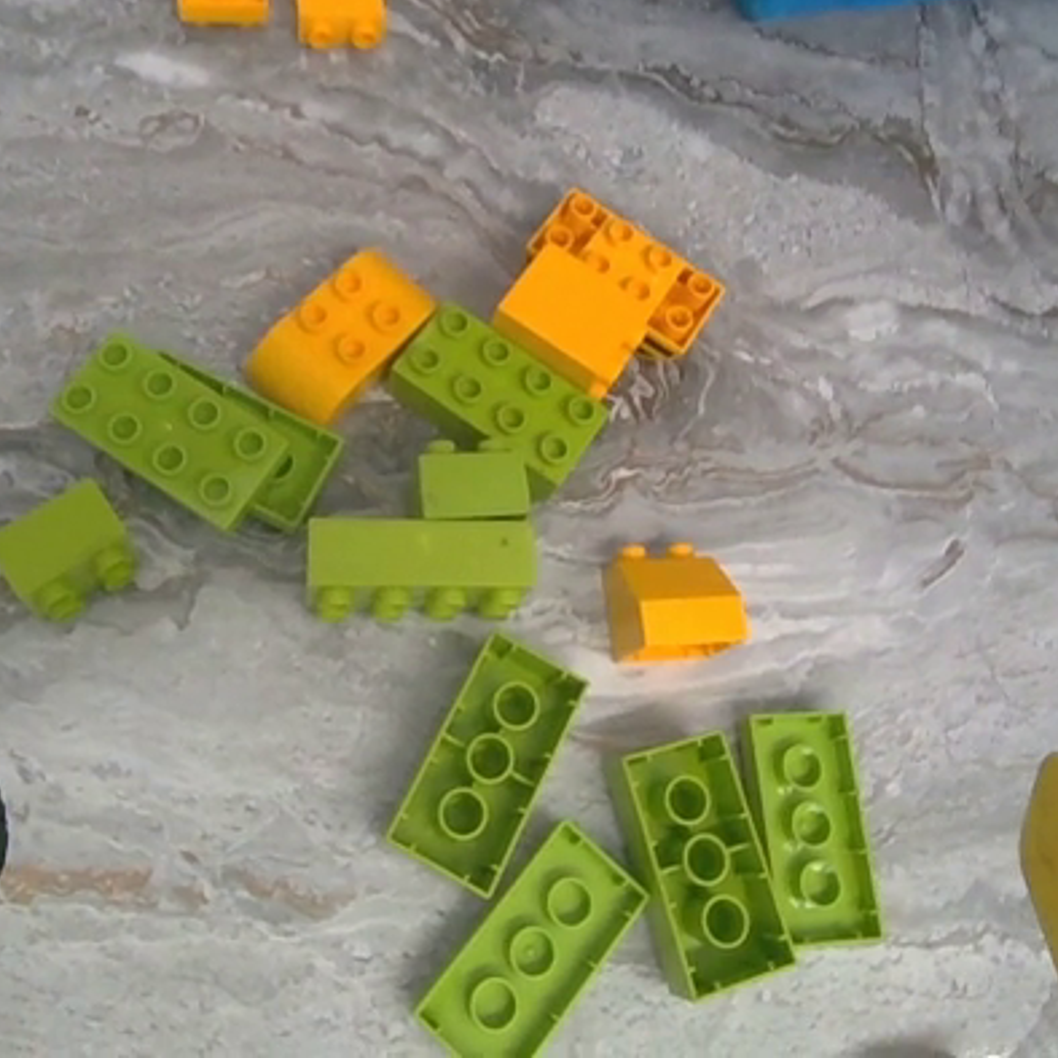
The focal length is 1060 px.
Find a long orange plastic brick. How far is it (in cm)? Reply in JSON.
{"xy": [339, 339], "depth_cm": 32.4}
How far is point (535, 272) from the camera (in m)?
0.34
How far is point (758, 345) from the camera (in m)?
0.38
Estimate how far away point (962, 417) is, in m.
0.38
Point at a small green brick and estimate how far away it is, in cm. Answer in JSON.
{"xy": [457, 823], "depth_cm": 28.7}
